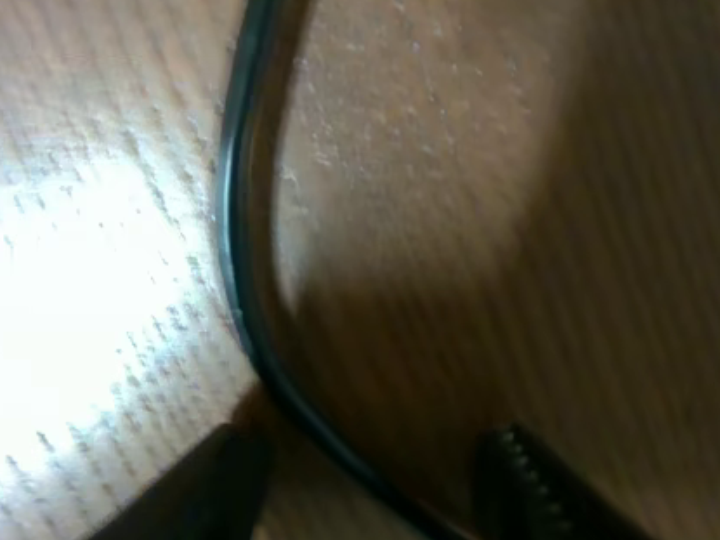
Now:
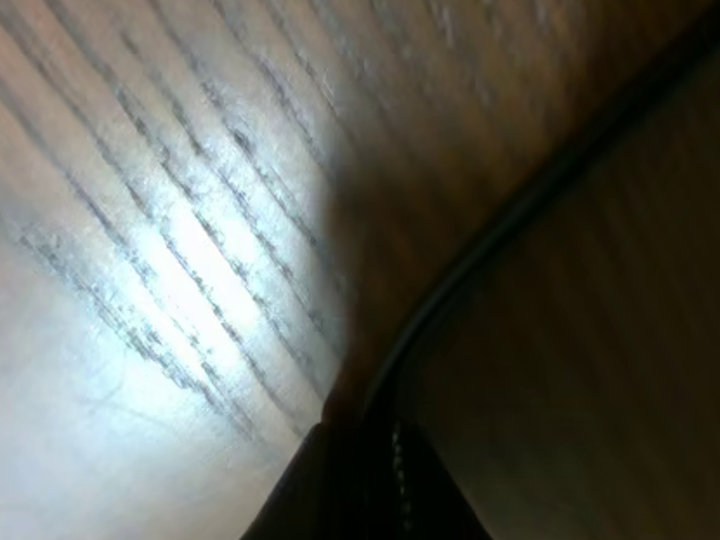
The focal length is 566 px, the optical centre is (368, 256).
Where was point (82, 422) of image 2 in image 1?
out of view
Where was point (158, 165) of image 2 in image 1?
out of view
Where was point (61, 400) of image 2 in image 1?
out of view
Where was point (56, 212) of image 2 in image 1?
out of view
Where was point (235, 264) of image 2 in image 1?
out of view
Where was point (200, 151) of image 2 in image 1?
out of view
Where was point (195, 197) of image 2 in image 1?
out of view
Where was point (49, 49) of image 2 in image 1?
out of view
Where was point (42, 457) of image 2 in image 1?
out of view
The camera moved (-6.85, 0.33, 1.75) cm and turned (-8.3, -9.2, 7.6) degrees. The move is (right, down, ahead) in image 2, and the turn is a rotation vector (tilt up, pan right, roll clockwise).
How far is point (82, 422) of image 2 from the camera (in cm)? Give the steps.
In image 1: out of view, so can't triangulate
Depth by eye ≈ 9.9 cm
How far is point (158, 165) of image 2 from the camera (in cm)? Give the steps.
In image 1: out of view, so can't triangulate
Depth by eye ≈ 8.0 cm
